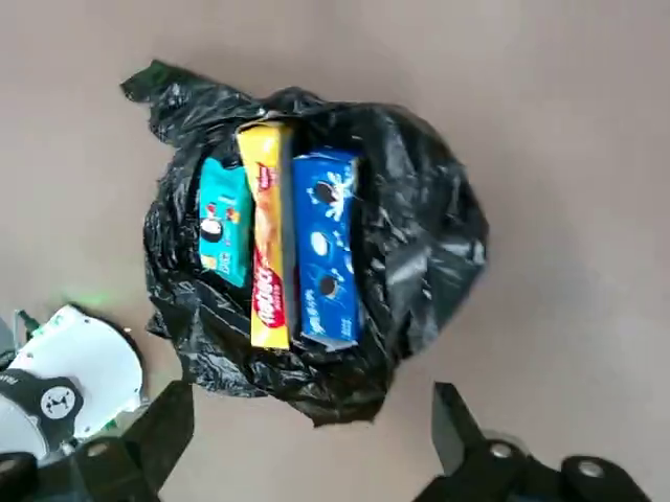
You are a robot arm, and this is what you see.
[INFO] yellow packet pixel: (268,235)
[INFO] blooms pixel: Not in frame
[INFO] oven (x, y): Not in this picture
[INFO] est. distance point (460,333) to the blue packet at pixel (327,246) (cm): 17.2
